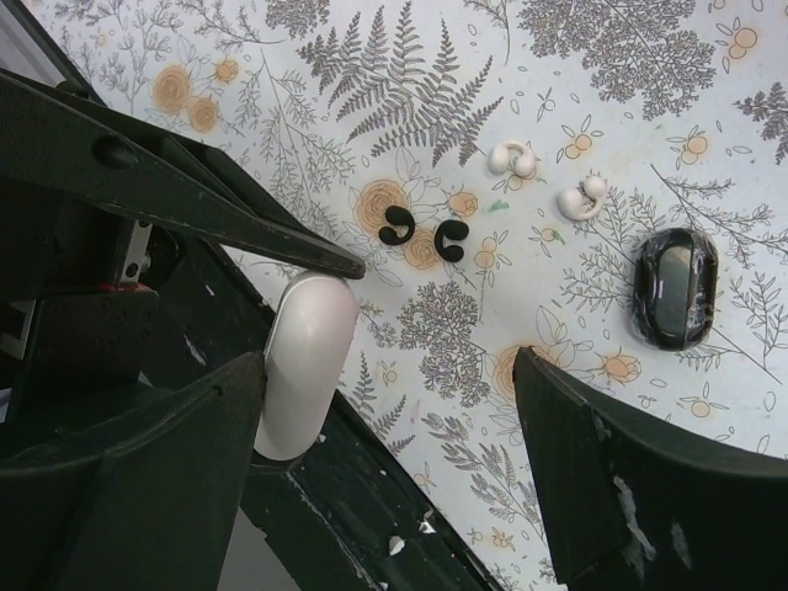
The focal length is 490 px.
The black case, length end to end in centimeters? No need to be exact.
About 7 cm
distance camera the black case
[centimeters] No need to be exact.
About 25 cm
